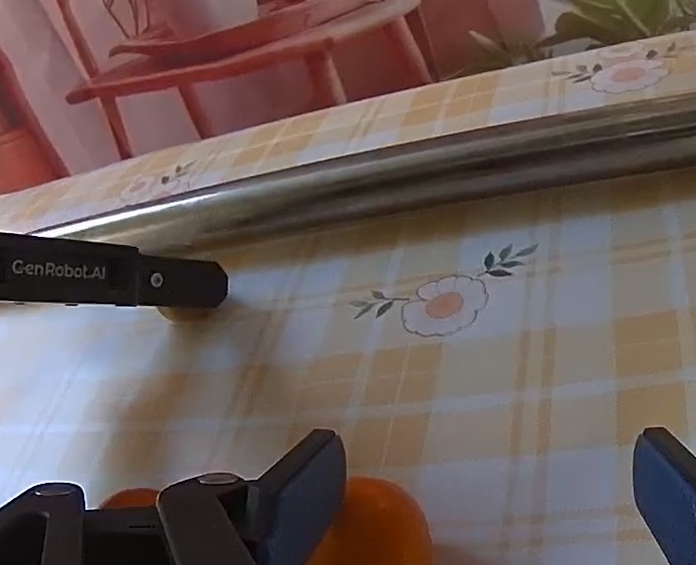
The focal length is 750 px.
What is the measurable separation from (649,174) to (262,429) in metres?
0.171

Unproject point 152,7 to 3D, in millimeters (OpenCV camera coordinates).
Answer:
(-225, -297, 776)

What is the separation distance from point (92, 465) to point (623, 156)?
0.232 metres

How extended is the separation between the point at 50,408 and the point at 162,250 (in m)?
0.096

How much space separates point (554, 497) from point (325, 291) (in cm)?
13.6

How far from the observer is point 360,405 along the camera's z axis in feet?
0.796

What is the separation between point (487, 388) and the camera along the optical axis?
0.225 meters

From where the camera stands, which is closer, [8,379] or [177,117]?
[8,379]

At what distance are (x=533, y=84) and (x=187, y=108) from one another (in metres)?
0.576

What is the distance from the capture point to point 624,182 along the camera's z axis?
0.272 metres

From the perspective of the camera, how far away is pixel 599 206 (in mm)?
268

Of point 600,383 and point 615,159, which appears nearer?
point 600,383

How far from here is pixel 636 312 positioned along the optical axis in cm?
22.1

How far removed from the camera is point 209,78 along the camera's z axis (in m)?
0.819

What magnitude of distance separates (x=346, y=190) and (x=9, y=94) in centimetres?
78.9

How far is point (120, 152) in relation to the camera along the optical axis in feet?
3.076

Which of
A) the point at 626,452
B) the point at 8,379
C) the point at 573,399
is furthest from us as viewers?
the point at 8,379

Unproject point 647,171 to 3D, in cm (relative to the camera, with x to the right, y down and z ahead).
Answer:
(11.1, -4.2, 26.5)

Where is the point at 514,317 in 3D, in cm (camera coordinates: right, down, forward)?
(5.4, 1.2, 24.3)

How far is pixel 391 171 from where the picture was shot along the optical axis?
0.300 metres

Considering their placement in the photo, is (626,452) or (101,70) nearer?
(626,452)

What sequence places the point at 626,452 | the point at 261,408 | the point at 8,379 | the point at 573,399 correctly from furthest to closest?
the point at 8,379
the point at 261,408
the point at 573,399
the point at 626,452

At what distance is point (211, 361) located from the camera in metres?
0.292
